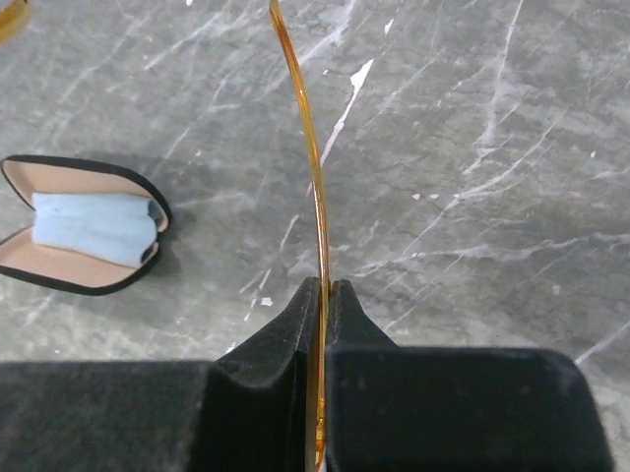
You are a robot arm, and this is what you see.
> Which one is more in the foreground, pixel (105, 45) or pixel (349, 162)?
Pixel (349, 162)
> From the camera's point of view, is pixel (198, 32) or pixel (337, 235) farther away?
Pixel (198, 32)
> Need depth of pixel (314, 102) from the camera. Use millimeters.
Around 295 millimeters
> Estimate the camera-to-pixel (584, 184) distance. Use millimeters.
Around 218 millimeters
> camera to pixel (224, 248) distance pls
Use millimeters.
Around 313 millimeters
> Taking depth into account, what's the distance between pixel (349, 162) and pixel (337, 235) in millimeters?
Around 48 millimeters
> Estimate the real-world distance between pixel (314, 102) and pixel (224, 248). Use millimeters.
Around 121 millimeters
